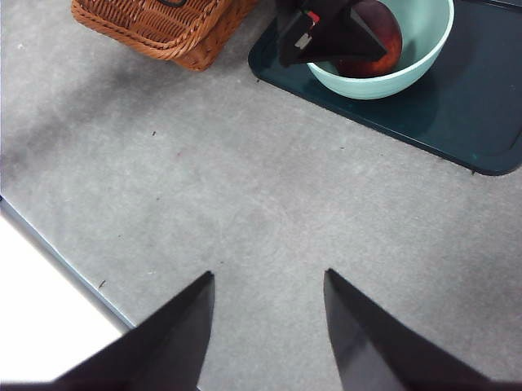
> Suppose the planner mirrors the frame horizontally. Which side, right or left, holds the dark teal rectangular tray @ (461, 113)?
Left
> If you covered the half of the photo that doesn't show the part of the teal bowl @ (425, 20), which half would stay visible, left or right?
Right
